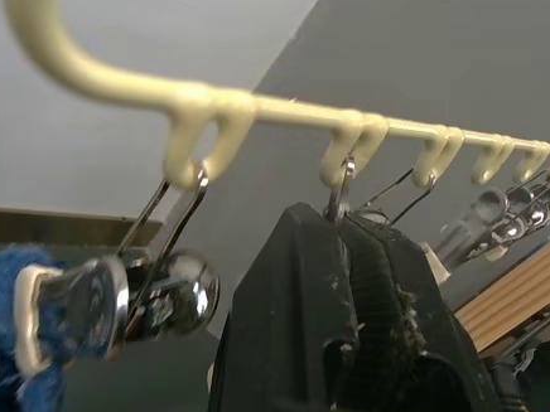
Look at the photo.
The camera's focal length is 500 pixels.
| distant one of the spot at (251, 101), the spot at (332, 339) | The spot at (251, 101) |
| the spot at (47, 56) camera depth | 3 in |
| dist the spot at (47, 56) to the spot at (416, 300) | 3 in |
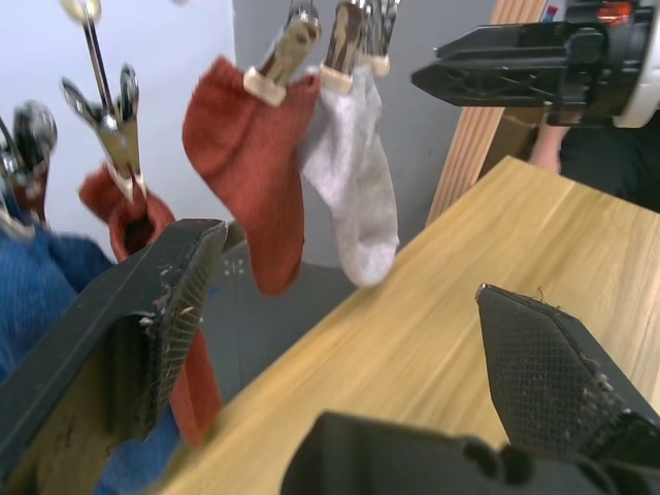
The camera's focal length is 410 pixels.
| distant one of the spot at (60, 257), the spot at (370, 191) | The spot at (370, 191) |
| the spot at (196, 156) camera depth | 8 in |
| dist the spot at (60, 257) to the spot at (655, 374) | 14 in |
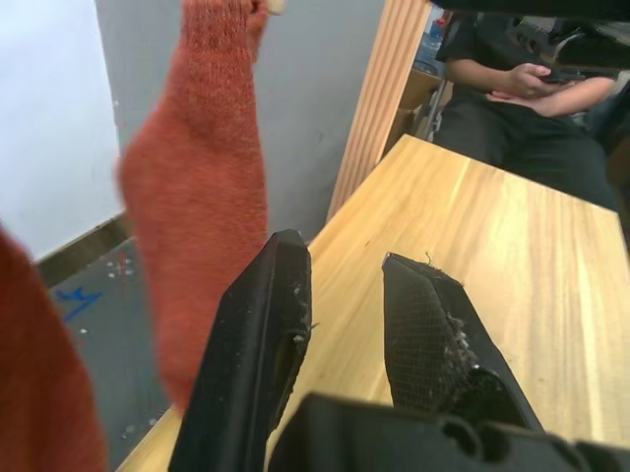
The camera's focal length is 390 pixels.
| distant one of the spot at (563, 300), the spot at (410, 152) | The spot at (410, 152) |
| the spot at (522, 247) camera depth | 16 in |
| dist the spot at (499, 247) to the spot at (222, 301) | 15 in |
